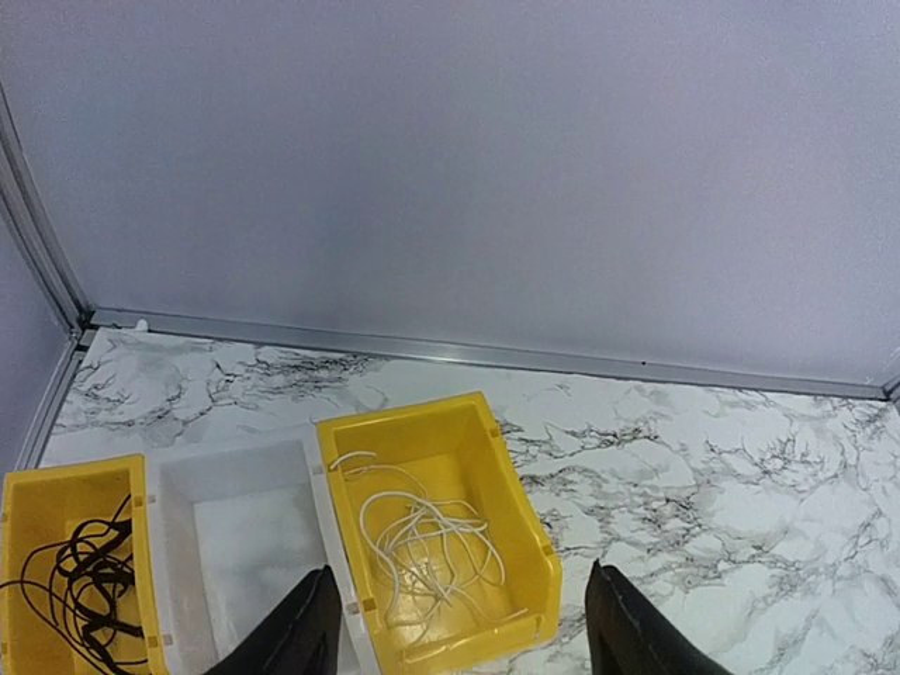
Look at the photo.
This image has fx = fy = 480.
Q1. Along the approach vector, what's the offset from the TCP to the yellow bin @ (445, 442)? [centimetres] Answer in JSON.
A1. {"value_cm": 24.0}

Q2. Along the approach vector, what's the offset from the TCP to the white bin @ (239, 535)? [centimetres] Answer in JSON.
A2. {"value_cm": 16.2}

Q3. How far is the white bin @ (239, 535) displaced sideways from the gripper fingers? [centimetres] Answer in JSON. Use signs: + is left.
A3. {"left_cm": 16.6}

